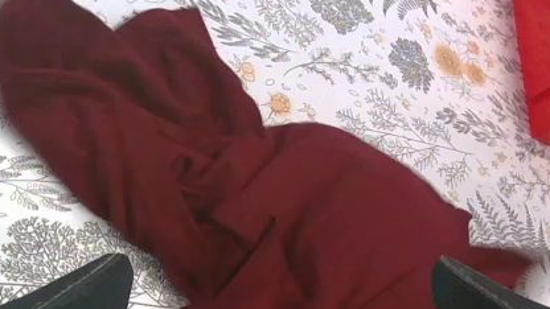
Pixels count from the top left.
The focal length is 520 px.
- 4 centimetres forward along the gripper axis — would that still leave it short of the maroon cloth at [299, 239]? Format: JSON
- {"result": true}
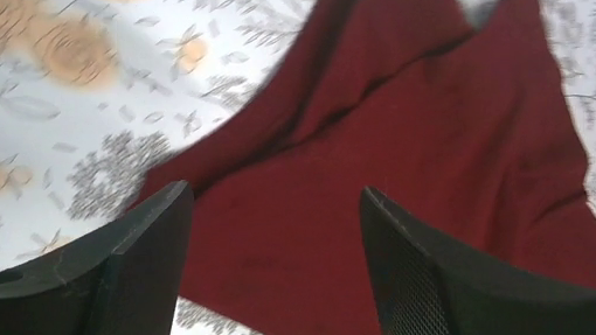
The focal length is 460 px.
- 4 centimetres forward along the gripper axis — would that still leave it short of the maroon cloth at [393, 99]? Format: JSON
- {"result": true}
